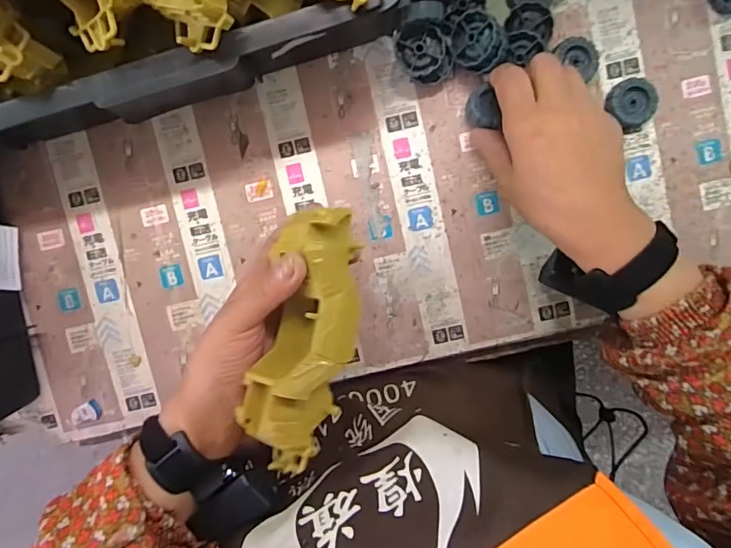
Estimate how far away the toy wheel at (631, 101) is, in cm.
39.4
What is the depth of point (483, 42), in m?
0.368
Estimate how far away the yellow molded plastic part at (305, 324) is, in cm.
31.6
